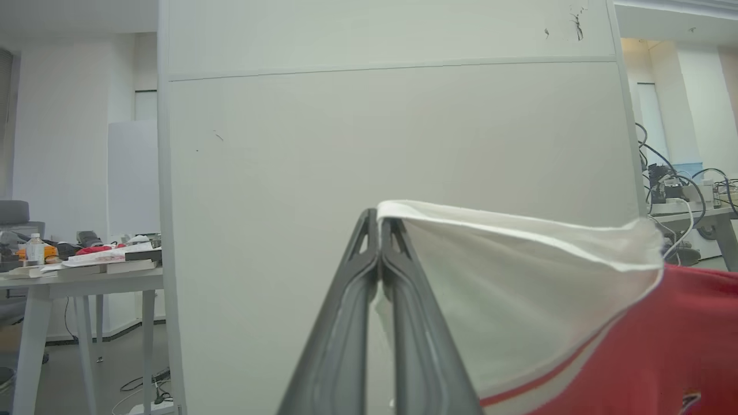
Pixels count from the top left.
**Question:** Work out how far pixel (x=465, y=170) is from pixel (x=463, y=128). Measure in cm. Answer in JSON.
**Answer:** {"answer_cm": 9.8}

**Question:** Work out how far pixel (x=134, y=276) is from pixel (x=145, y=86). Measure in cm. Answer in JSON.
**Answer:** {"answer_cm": 261.0}

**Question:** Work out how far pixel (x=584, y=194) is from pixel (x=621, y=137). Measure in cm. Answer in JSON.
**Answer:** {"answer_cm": 17.3}

